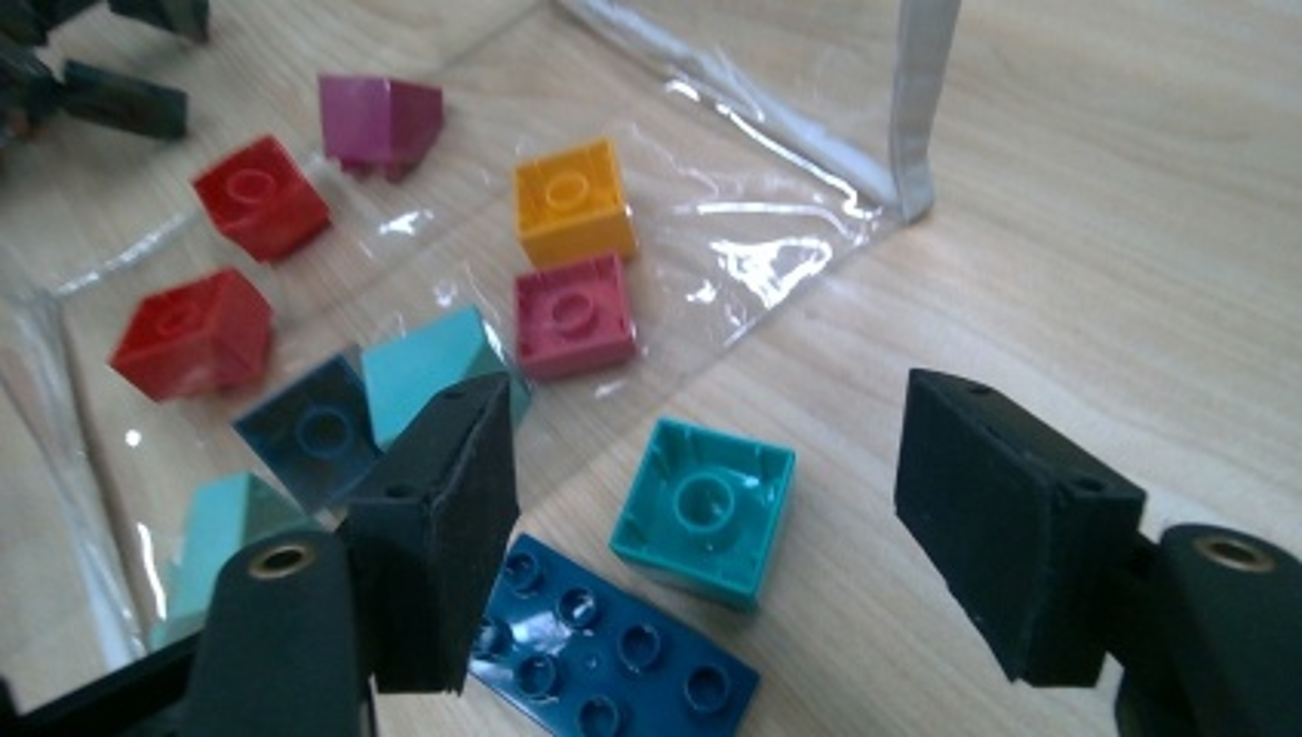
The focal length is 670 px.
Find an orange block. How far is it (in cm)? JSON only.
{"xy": [572, 198], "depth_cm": 20.1}
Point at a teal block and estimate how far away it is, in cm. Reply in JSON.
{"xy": [707, 508], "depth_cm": 14.5}
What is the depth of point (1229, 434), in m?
0.15
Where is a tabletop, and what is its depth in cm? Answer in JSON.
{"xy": [1107, 231], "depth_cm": 17.9}
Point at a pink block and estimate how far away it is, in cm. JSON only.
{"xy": [575, 314], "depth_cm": 18.8}
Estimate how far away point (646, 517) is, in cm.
14.4
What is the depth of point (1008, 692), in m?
0.13
